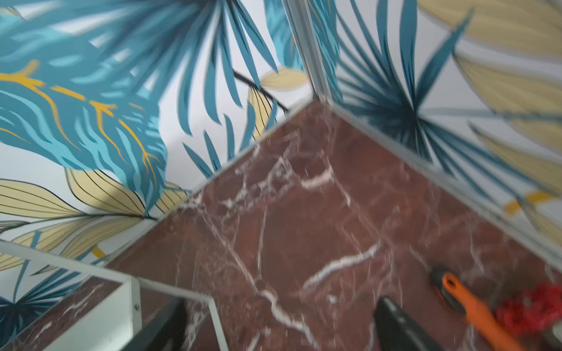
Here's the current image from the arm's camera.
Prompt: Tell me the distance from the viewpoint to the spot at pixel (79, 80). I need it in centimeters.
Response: 37.2 cm or so.

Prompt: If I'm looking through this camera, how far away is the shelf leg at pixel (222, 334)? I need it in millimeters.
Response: Maybe 346 mm.

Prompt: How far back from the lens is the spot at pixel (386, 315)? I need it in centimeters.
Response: 8.6 cm from the camera.

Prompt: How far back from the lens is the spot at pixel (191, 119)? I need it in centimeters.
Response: It's roughly 49.2 cm from the lens.

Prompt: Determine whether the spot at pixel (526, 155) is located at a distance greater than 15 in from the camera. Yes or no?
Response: no

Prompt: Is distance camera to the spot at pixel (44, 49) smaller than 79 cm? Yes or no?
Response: yes

